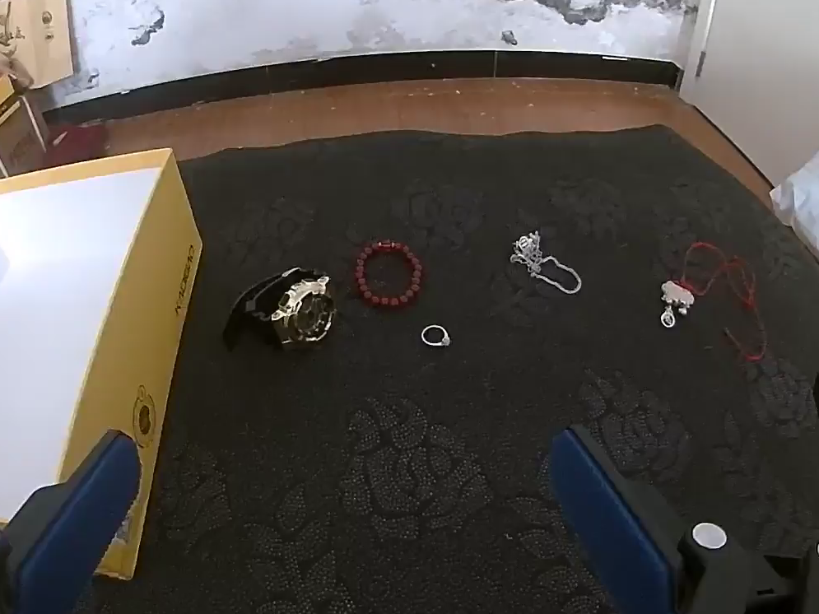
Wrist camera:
If a grasp were aimed at the exact centre of this view, on which side of the silver pendant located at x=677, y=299 would the gripper close, right or left?
Left.
Would the left-right distance between the silver pendant and the watch start shrinking if the silver pendant rolled toward the right of the picture?
No.
